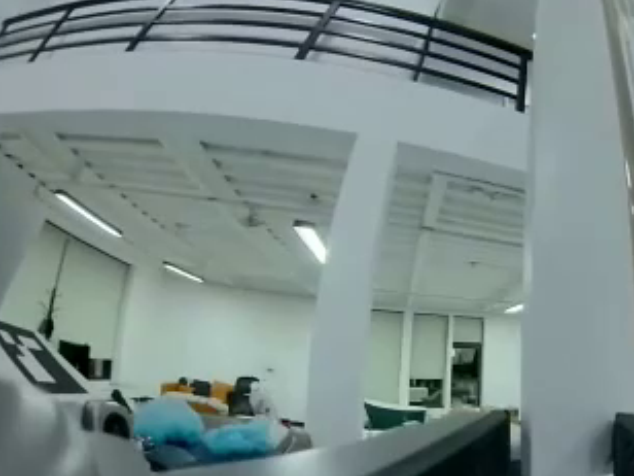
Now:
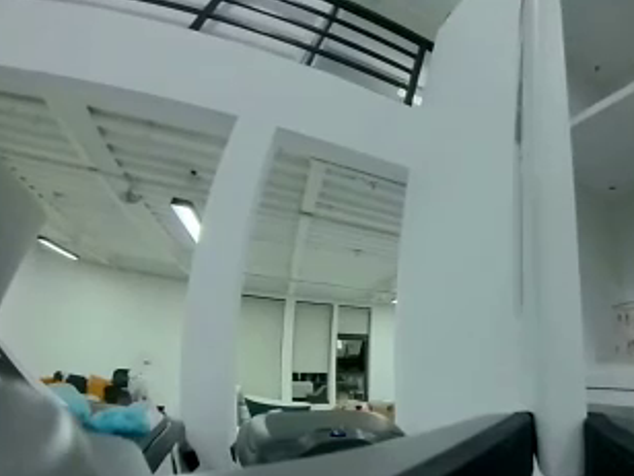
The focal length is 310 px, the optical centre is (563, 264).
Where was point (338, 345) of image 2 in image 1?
[453, 353]
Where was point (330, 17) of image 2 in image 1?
[427, 37]
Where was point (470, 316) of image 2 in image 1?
hidden
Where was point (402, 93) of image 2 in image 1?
[512, 101]
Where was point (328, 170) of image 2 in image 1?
[449, 182]
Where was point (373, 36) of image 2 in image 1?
[473, 50]
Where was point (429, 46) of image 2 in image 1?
[529, 55]
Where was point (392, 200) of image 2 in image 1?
[510, 211]
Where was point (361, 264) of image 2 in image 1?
[477, 276]
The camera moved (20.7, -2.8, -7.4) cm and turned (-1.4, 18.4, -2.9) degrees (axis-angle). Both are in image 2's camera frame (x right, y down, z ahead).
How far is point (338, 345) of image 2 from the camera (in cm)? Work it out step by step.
In image 1: (453, 353)
Lens distortion: too large to triangulate
Depth ≈ 510.8 cm
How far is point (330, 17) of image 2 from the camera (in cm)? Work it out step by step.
In image 1: (427, 37)
Lens distortion: too large to triangulate
Depth ≈ 156.3 cm
